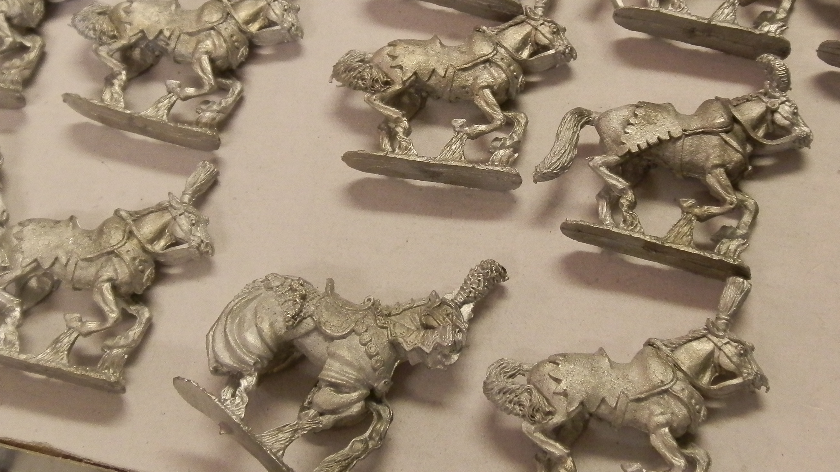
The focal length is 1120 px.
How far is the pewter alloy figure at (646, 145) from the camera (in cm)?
21.4
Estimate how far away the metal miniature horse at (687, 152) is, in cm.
21.4
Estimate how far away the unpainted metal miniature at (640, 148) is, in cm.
21.4
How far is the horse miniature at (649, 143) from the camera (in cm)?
21.4
